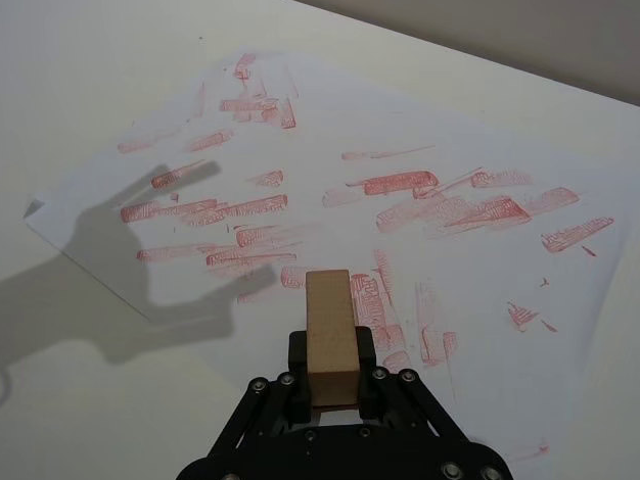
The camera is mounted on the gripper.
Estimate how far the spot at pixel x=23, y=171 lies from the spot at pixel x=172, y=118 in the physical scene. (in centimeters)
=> Around 11.1 cm, point to point.
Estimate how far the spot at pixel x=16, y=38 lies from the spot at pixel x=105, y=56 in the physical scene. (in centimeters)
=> Around 9.9 cm, point to point.
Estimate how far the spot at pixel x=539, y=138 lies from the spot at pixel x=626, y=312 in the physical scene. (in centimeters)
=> Around 10.3 cm, point to point.
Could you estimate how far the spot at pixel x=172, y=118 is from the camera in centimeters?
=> It's 28.3 cm away.
